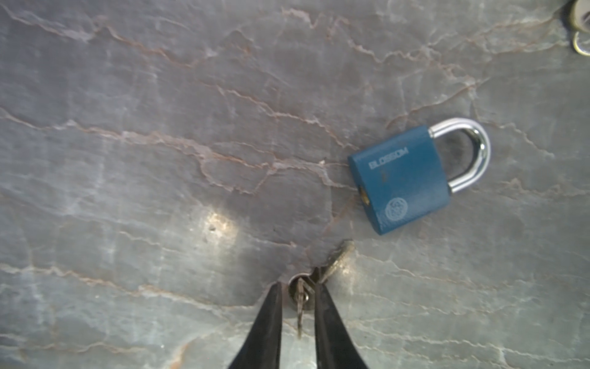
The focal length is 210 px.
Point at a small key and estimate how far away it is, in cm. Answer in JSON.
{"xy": [304, 281], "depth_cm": 10.8}
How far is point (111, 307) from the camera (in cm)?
10.4
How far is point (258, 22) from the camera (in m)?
0.09
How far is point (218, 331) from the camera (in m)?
0.11
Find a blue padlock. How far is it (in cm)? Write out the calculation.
Position in the image: (404, 186)
Edges: (407, 131), (441, 207)
Size in pixels = √((441 − 407)² + (207 − 131)²) = 83 px
Actual size ≈ 3.6 cm
Distance = focal length × actual size ÷ size in pixels = 210 × 3.6 ÷ 83 = 9.1 cm
